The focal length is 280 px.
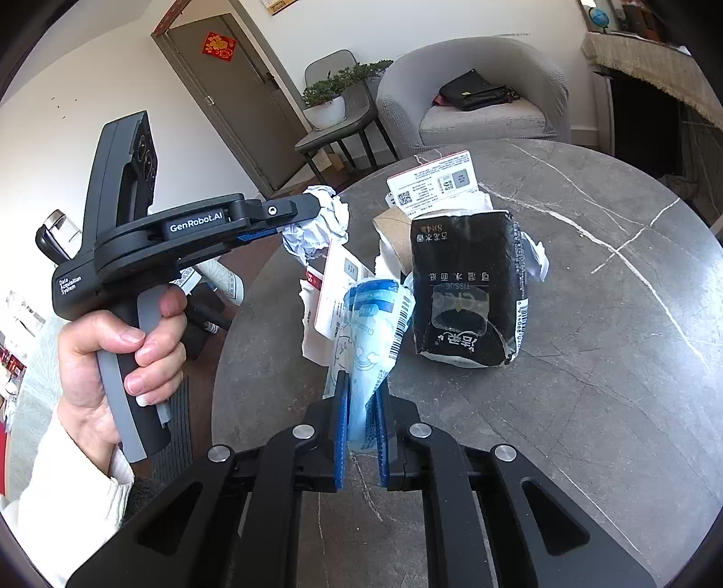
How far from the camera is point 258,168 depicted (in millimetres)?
2119

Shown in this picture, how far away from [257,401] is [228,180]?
2304 millimetres

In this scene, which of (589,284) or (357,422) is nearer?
(357,422)

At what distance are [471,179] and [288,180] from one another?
2569 millimetres

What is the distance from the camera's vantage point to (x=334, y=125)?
119.1cm

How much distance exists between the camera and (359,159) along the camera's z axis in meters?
1.664

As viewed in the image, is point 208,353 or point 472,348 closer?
point 472,348

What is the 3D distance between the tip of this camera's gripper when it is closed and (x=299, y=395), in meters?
0.068

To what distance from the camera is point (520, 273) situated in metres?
0.108

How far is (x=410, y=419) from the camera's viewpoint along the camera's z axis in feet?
0.280

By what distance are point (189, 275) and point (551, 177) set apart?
732mm

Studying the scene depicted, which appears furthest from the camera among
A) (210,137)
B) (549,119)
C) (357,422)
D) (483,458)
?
(210,137)

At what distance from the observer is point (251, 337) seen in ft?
0.781

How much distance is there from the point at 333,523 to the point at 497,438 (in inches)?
3.75

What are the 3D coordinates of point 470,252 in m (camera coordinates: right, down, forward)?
(0.049, -0.023, 0.115)

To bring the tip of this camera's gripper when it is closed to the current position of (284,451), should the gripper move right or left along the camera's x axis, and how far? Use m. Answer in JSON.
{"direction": "left", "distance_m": 0.022}

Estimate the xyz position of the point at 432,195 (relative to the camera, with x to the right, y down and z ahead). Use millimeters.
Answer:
(59, -91, 212)

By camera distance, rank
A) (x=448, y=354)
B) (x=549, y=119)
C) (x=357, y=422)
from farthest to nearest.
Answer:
1. (x=549, y=119)
2. (x=448, y=354)
3. (x=357, y=422)

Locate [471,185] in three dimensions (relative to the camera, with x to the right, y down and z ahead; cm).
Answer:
(9.4, -10.1, 20.7)

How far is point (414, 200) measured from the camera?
215mm

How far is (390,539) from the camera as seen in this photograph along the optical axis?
0.321 feet

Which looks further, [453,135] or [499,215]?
[453,135]

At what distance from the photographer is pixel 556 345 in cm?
12.2

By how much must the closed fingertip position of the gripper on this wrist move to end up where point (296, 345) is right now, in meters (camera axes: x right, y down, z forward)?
(-0.050, -0.006, 0.077)

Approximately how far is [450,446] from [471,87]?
51.75 inches

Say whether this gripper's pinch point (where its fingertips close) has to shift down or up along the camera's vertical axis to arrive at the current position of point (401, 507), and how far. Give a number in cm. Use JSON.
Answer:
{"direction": "down", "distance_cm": 6.2}

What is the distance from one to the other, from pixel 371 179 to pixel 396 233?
20.1 cm
